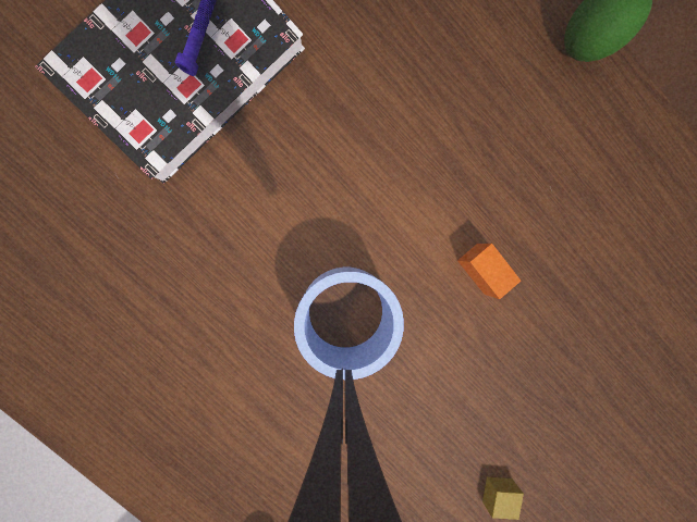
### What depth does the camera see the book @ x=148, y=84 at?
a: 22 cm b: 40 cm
a: 22 cm

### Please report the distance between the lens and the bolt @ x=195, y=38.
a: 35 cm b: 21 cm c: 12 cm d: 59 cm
b: 21 cm

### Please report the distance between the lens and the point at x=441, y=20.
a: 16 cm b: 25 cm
b: 25 cm

